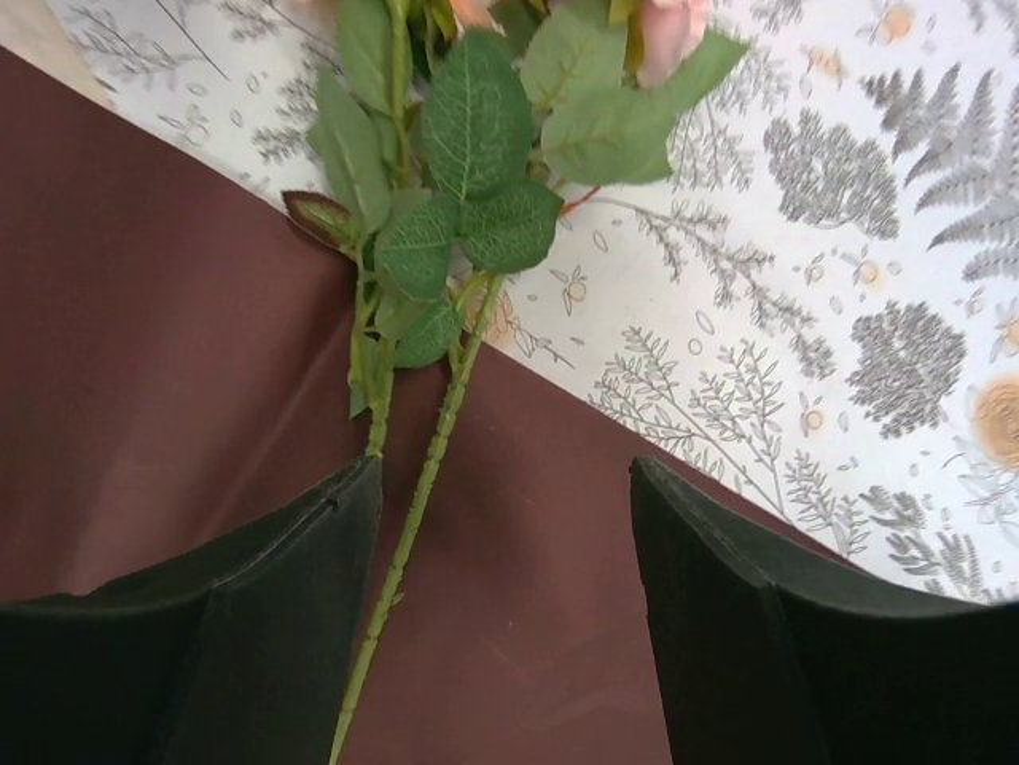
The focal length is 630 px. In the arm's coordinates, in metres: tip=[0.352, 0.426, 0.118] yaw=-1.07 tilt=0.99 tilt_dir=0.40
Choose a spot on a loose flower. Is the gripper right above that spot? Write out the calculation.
Loose flower: at (440, 435)
Spot straight below the gripper: (469, 467)
Error right in the picture ≈ -0.012 m
Error up in the picture ≈ 0.011 m
Picture right, in the arm's axes = (cos(yaw), sin(yaw)) = (cos(-1.07), sin(-1.07)) = (0.480, -0.877)
Picture up, in the arm's axes = (-sin(yaw), cos(yaw)) = (0.877, 0.480)
Move = error right · picture right + error up · picture up = -0.012 · (0.480, -0.877) + 0.011 · (0.877, 0.480) = (0.004, 0.016) m
Target = tip + move = (0.352, 0.426) + (0.004, 0.016) = (0.356, 0.442) m
Length of the move = √(0.004² + 0.016²) = 0.016 m
Lined up (within 0.02 m)? 0.016 < 0.02, so yes
